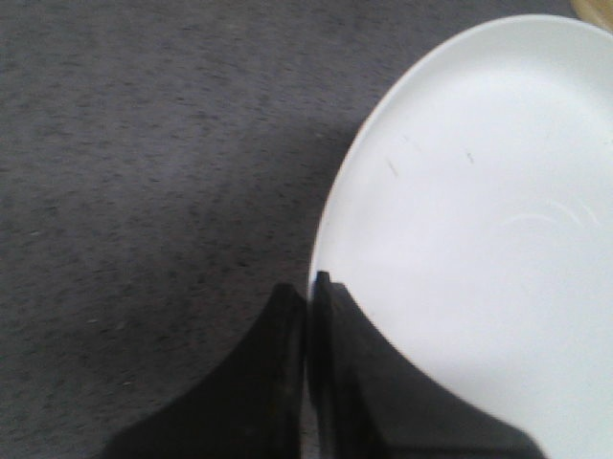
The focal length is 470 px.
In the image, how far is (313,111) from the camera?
1.050 feet

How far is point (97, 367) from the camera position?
0.23 m

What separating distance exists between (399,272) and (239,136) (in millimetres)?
165

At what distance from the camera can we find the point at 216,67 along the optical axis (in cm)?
30.9

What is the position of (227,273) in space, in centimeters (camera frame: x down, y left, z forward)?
(3.7, 4.5, 26.5)

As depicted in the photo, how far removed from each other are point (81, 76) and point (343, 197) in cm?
20.2

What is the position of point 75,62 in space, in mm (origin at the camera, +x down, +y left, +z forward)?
(-86, 137, 280)

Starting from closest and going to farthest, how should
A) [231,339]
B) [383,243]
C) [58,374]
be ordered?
[383,243]
[58,374]
[231,339]

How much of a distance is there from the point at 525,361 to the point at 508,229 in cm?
5.2

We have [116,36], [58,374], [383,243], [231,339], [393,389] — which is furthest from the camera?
[116,36]

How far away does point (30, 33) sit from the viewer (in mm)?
277

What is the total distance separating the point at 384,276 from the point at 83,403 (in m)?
0.16

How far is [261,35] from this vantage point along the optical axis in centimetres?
32.8

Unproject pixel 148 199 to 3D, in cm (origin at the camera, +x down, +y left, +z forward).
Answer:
(-0.5, 8.9, 26.6)

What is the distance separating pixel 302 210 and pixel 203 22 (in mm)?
145

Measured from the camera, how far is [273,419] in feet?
0.20

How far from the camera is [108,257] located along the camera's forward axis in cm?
24.9

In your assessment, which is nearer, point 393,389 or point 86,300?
point 393,389

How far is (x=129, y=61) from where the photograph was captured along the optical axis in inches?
11.44

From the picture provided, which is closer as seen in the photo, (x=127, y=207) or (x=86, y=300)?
(x=86, y=300)

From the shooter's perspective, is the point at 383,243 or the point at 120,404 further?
the point at 120,404

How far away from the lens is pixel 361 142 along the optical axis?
0.519 ft

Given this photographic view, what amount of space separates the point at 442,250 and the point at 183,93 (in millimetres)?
197
